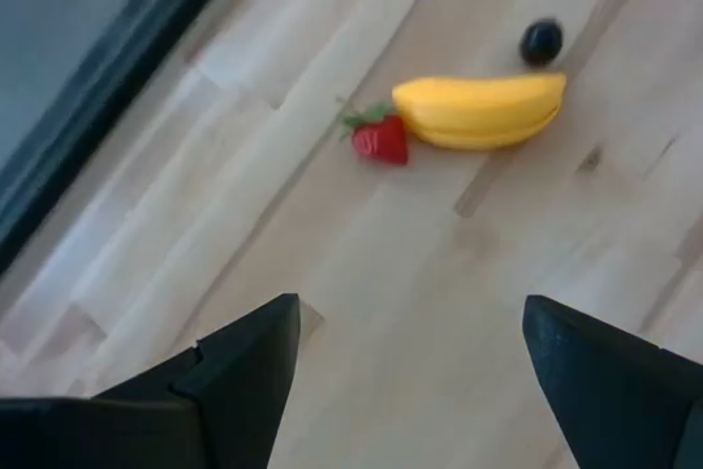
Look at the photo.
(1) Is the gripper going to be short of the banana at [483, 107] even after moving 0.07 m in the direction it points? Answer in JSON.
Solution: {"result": true}
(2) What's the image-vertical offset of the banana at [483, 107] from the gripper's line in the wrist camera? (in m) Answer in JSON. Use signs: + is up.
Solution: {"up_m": 0.045}
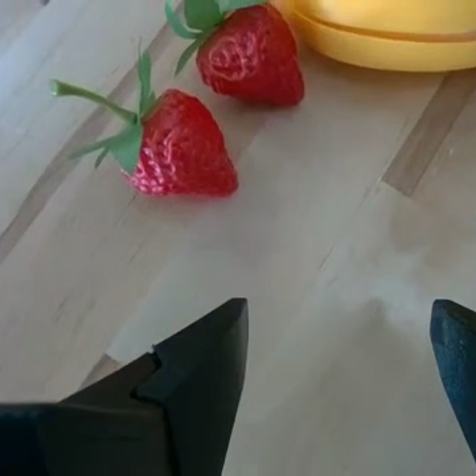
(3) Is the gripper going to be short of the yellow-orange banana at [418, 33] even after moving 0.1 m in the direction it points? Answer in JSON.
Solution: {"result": false}
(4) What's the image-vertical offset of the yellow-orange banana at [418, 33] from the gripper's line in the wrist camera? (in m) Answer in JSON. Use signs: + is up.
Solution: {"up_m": 0.070}
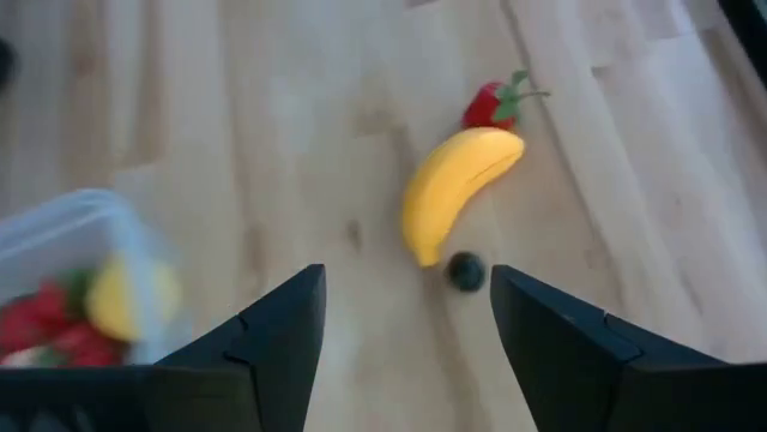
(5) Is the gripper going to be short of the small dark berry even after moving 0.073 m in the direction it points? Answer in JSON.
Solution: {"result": true}
